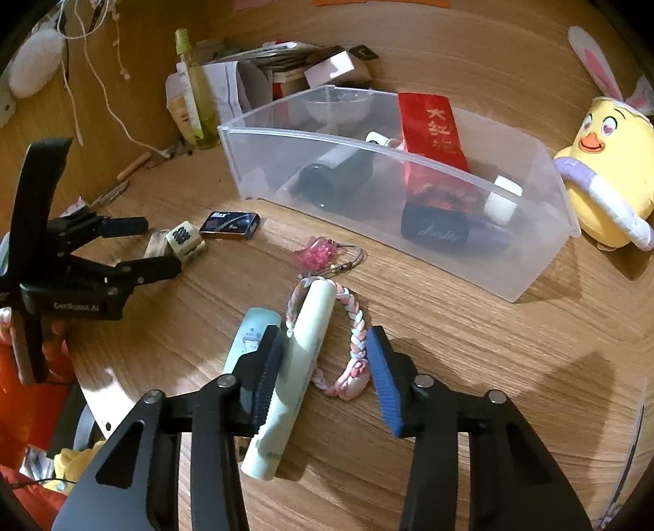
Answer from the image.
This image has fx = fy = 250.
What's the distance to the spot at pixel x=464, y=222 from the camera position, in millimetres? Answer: 122
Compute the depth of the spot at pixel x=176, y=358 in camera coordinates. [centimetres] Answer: 13.3
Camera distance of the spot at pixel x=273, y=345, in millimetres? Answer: 100
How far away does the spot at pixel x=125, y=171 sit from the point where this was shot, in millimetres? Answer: 336
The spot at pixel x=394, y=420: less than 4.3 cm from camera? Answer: No.
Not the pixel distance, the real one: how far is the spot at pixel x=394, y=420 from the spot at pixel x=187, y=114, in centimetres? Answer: 46.0
